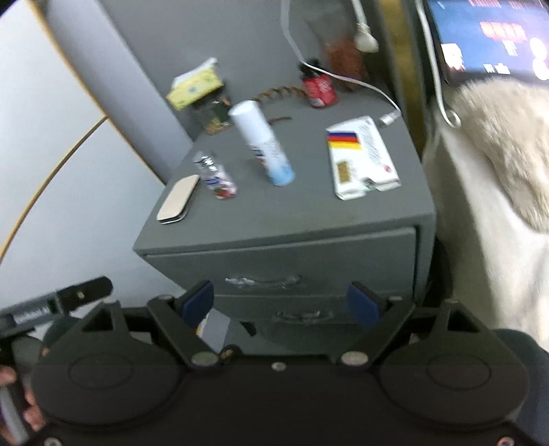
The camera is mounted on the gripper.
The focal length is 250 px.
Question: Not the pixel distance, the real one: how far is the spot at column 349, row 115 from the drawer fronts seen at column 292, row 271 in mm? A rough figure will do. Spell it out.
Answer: Two hundred eighty-six millimetres.

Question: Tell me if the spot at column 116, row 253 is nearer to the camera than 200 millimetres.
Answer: No.

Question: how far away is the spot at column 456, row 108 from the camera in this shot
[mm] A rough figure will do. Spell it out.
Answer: Two hundred ninety-eight millimetres.

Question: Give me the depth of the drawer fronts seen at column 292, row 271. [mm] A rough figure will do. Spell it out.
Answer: Three hundred eighty-two millimetres.

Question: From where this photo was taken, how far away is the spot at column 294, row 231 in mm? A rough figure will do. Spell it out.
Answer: Three hundred one millimetres.

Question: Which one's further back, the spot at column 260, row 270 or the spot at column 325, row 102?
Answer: The spot at column 325, row 102.

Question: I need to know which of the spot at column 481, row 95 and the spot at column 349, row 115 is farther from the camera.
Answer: The spot at column 349, row 115.

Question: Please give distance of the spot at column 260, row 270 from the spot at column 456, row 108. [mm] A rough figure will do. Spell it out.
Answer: Four hundred nine millimetres.

